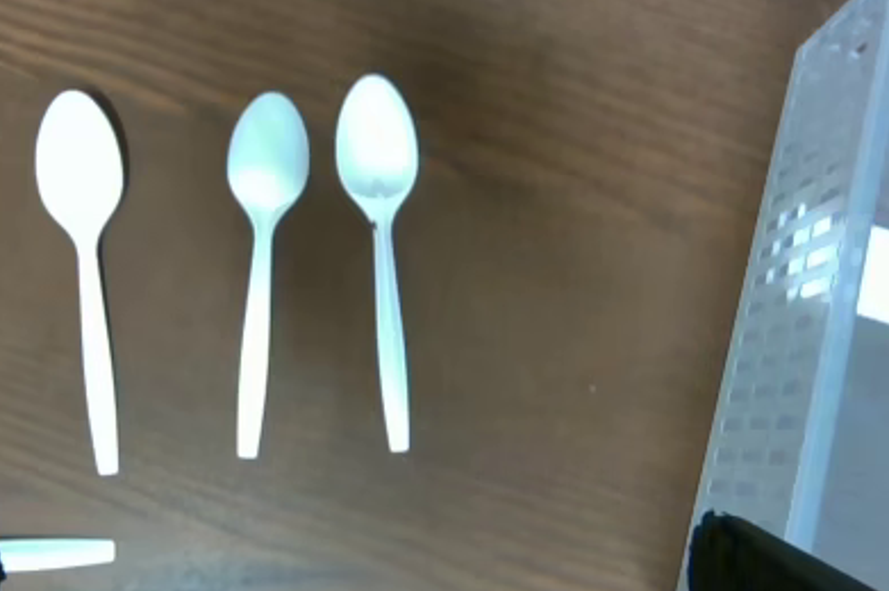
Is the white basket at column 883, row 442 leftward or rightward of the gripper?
Right.

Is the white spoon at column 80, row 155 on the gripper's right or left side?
Left.

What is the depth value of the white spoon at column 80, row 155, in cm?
33 cm.

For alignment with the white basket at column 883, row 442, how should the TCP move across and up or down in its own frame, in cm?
Right 25 cm, down 13 cm.

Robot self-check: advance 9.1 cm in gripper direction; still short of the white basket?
Yes.

